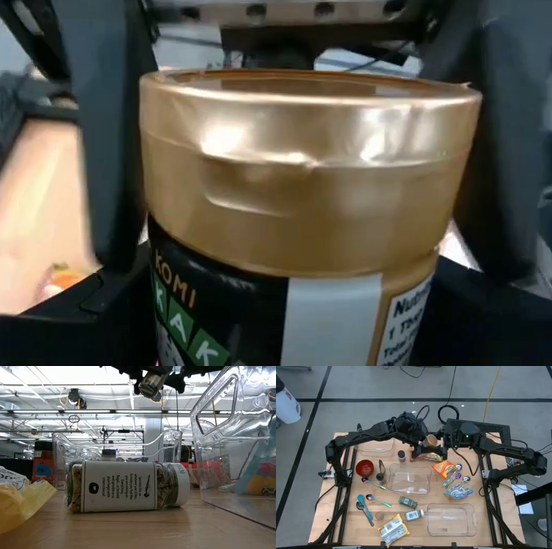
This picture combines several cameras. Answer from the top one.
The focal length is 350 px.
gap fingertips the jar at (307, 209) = 64 mm.
